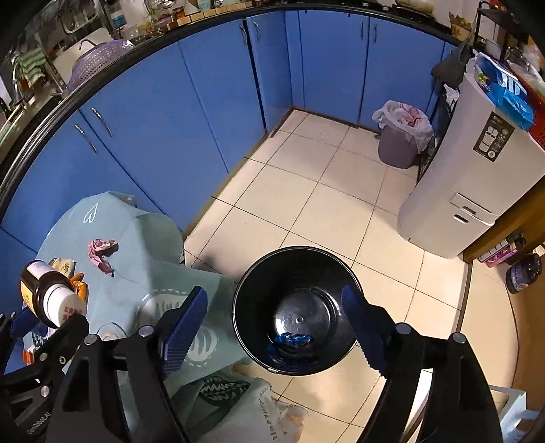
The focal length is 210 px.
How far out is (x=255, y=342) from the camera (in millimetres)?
358

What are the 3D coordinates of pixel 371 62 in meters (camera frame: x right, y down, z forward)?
(0.507, -0.827, 0.791)

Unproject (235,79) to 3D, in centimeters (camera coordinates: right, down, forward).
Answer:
(-16.3, -62.6, 78.0)

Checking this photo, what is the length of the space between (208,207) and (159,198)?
0.319m

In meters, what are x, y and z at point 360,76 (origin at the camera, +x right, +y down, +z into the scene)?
(0.472, -0.797, 0.900)

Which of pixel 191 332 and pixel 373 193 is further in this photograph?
pixel 373 193

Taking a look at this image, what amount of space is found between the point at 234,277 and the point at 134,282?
63.0 centimetres

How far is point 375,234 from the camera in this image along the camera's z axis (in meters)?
0.855

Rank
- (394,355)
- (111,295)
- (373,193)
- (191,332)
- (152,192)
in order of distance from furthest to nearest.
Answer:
(373,193) > (152,192) > (111,295) > (191,332) > (394,355)

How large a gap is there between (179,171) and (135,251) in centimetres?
59.2

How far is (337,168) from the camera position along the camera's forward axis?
1064mm

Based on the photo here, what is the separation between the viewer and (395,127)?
824 millimetres

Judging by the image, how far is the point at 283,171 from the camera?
1.085 meters

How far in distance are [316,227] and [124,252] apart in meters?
0.770

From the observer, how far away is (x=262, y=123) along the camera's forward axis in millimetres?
1128

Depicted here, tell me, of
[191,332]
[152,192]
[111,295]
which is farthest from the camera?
[152,192]

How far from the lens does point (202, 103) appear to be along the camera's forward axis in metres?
0.703

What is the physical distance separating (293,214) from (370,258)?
0.385 meters

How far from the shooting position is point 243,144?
1.067 metres

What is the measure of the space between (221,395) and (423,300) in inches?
32.10

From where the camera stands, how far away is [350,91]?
40.06 inches

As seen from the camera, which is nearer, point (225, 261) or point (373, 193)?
point (225, 261)

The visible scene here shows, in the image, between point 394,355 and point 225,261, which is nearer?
point 394,355
